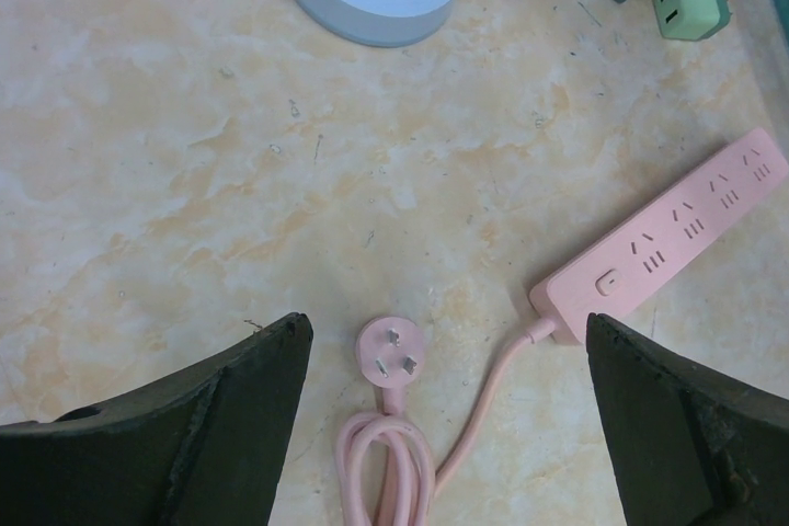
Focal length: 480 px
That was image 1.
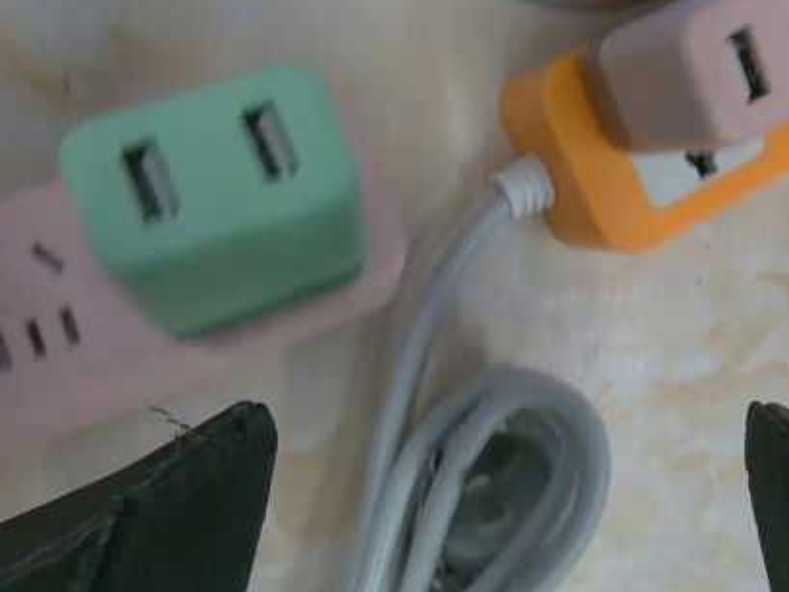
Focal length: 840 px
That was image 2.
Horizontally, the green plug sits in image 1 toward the right.
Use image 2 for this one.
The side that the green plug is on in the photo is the left.
